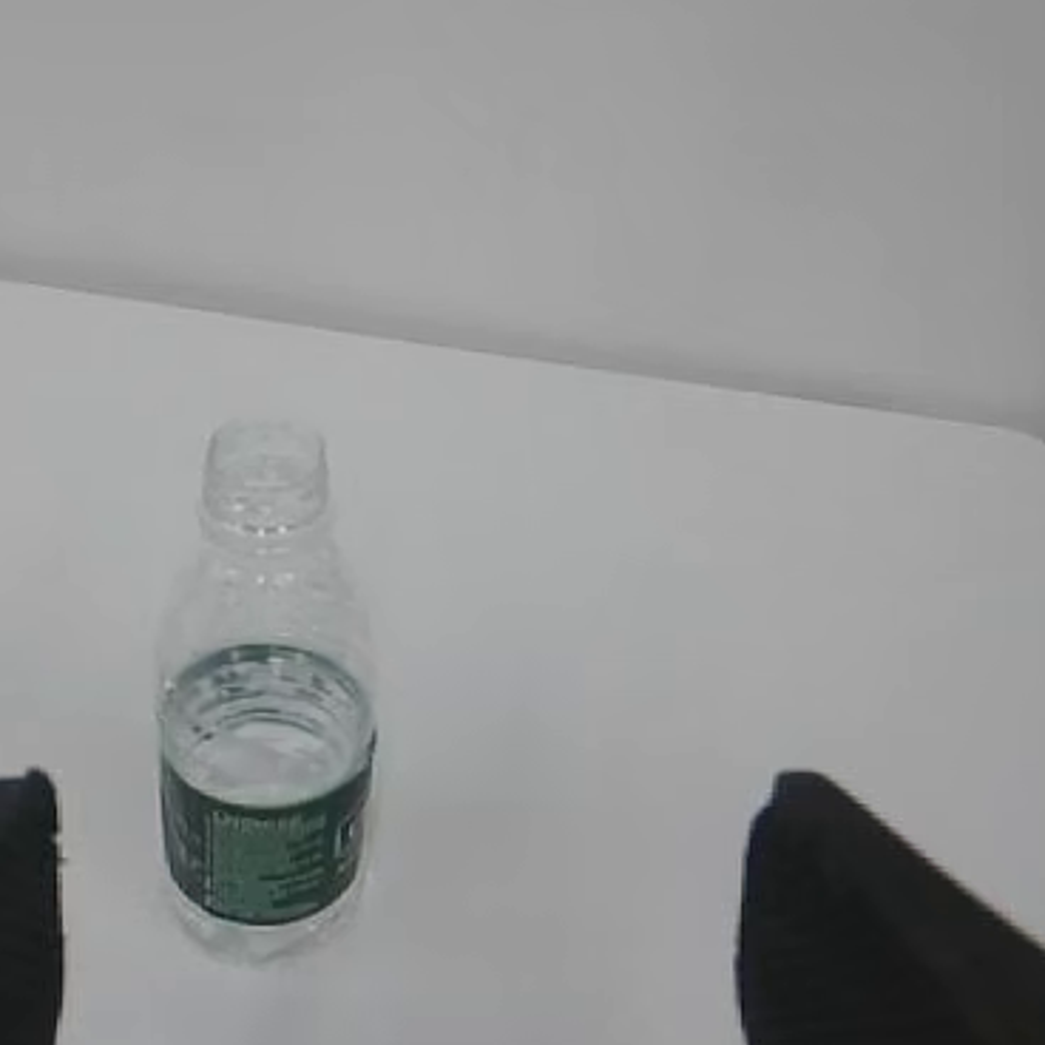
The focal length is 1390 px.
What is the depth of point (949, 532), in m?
0.594
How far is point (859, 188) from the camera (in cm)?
59.7
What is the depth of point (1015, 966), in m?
0.086
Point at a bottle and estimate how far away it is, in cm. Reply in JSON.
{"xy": [268, 725], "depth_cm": 36.3}
